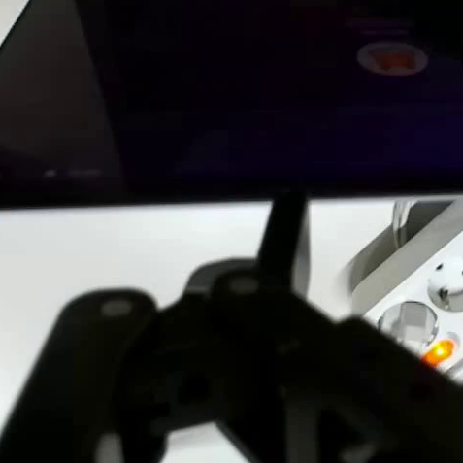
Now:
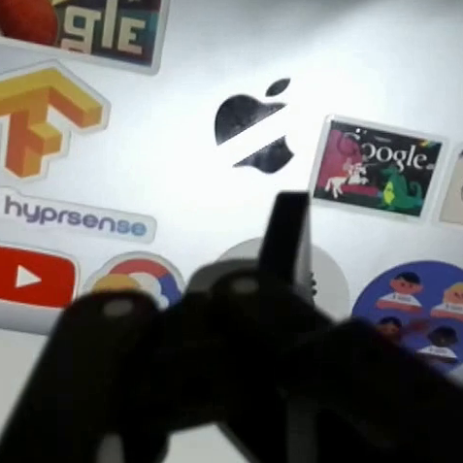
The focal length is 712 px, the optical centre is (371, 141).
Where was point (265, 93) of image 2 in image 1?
out of view
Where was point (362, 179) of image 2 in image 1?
out of view
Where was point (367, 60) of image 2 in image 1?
out of view
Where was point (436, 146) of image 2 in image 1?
out of view
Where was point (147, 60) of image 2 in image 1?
out of view
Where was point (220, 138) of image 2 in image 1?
out of view
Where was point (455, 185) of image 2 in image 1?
out of view
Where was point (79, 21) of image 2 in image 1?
out of view
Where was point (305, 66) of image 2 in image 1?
out of view
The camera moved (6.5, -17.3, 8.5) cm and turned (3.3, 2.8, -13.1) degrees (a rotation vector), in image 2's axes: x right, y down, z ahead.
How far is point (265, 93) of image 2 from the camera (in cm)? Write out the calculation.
Same point in image 1: out of view, so can't triangulate
Estimated depth ~ 26.0 cm
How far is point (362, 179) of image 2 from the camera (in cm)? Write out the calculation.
Same point in image 1: out of view, so can't triangulate
Estimated depth ~ 27.6 cm
